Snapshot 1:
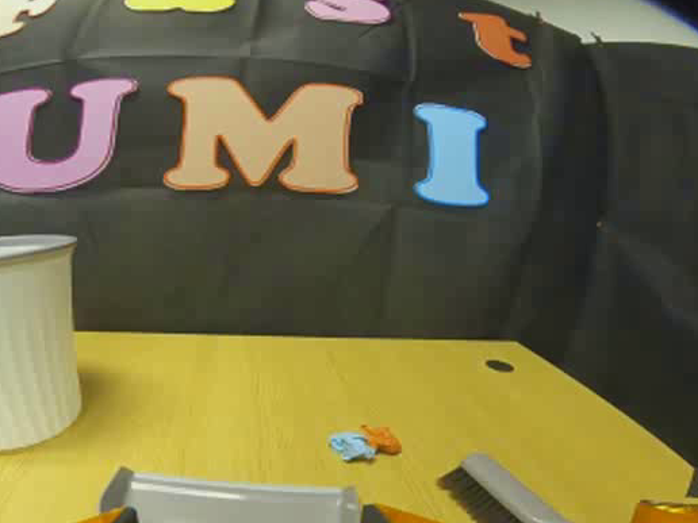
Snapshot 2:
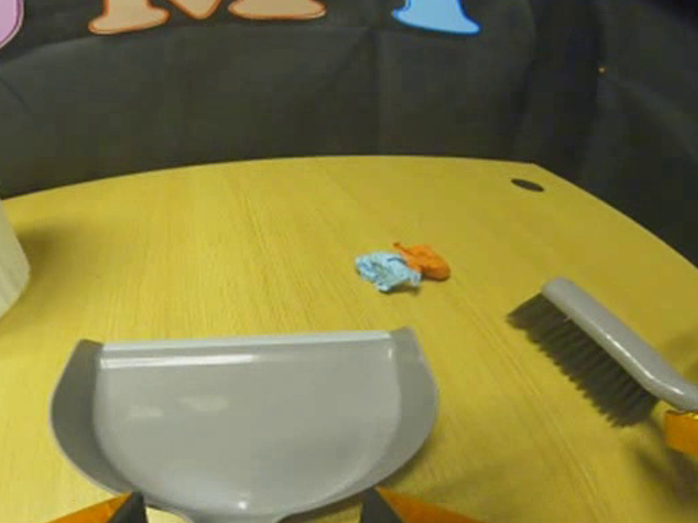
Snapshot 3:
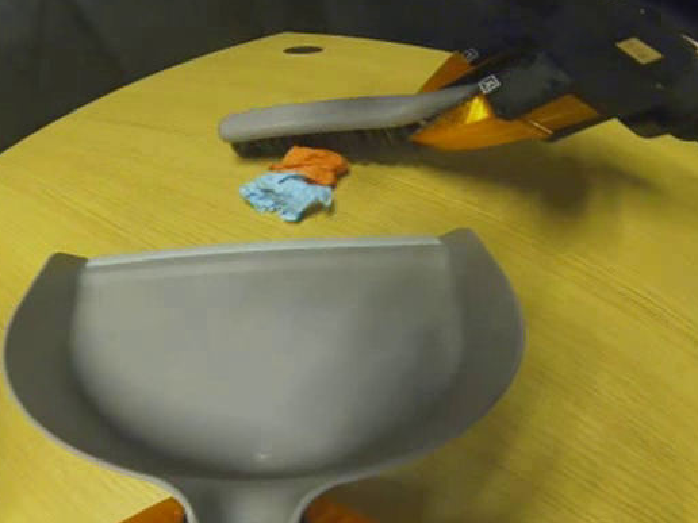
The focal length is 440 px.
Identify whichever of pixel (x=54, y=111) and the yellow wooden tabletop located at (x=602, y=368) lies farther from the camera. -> pixel (x=54, y=111)
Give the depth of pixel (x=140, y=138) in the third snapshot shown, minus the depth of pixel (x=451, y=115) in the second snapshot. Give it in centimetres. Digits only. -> -36.4
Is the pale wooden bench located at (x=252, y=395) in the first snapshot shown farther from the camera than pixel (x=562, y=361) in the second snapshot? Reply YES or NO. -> YES
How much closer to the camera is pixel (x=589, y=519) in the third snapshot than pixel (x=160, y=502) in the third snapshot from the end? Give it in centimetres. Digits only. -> 12.4
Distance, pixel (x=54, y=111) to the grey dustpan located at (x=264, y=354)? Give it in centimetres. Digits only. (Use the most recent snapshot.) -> 46.1
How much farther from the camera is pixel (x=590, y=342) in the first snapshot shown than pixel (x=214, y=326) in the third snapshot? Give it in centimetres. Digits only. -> 78.9
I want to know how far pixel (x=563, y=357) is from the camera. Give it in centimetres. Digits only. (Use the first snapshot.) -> 94.4
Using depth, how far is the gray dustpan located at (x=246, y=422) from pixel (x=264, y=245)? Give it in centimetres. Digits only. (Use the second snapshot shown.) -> 20.3
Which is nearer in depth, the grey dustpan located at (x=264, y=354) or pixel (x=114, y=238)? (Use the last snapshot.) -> grey dustpan located at (x=264, y=354)
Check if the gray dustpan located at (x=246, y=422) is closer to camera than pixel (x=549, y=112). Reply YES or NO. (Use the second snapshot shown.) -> YES
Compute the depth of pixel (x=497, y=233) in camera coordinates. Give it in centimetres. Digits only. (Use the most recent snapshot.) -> 24.0
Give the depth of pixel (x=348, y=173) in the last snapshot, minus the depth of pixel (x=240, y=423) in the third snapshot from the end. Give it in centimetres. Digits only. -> -15.0
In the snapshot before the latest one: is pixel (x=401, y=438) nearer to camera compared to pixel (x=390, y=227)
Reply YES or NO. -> YES
